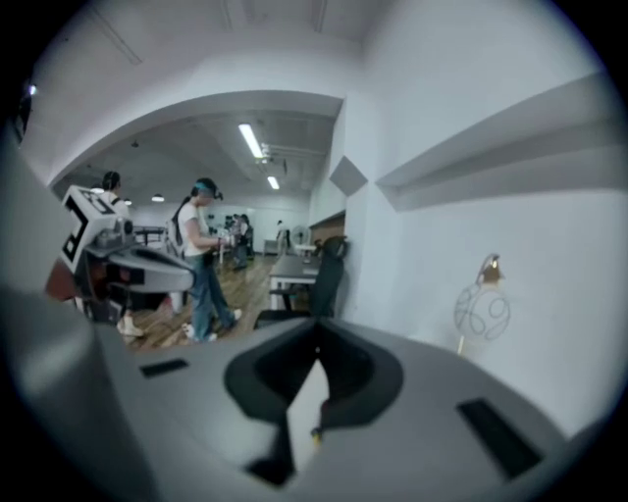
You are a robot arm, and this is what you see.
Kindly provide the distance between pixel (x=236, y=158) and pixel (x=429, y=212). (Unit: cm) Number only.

501.4

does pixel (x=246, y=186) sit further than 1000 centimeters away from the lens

no

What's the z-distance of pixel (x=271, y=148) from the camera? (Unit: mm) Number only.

2632

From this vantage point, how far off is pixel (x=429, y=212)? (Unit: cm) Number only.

54.9

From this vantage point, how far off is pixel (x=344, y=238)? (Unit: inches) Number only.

37.1

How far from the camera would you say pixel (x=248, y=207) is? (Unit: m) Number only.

5.591

